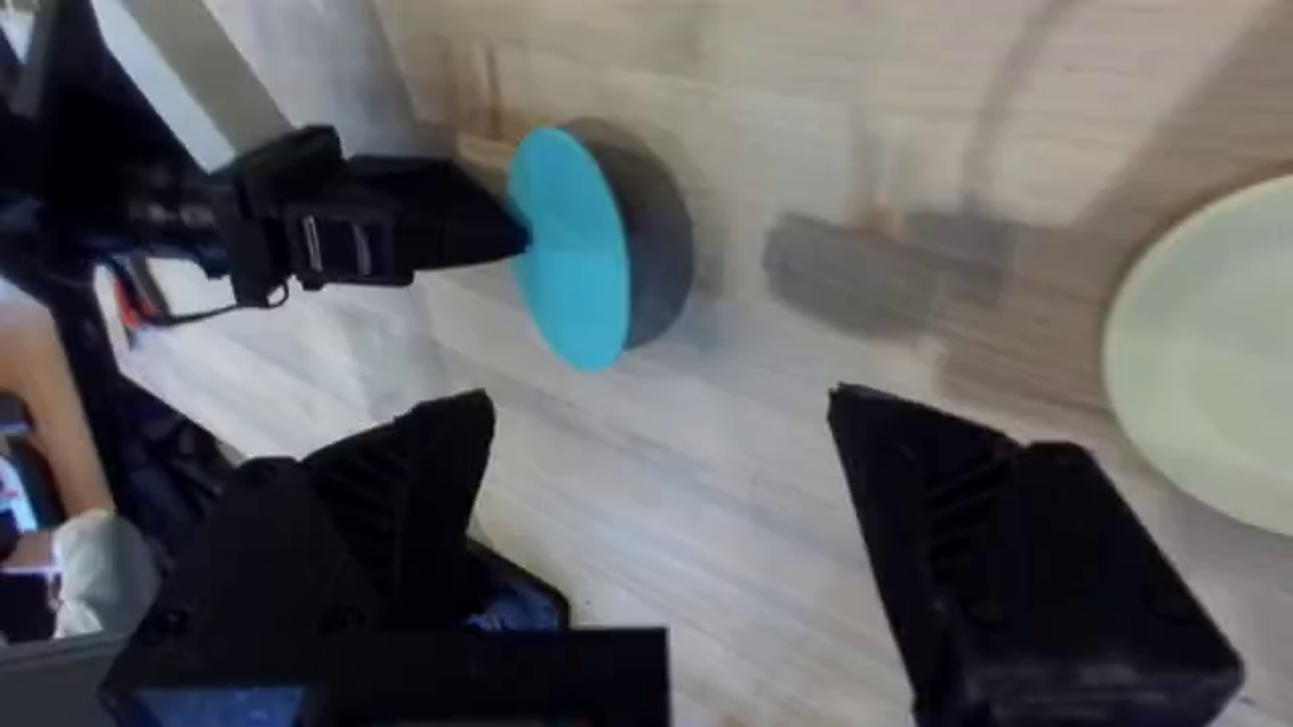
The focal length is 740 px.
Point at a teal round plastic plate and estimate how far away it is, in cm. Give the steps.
Position in the image: (572, 265)
Endpoints: (560, 129), (579, 368)
Apparent size = sqrt((579 - 560)^2 + (368 - 129)^2) = 240 px
Actual size: about 11.2 cm
Distance from the camera = focal length * actual size / apparent size = 740 * 11.2 / 240 = 34.5 cm
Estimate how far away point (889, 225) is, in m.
0.28
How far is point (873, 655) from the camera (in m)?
0.36
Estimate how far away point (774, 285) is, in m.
0.32
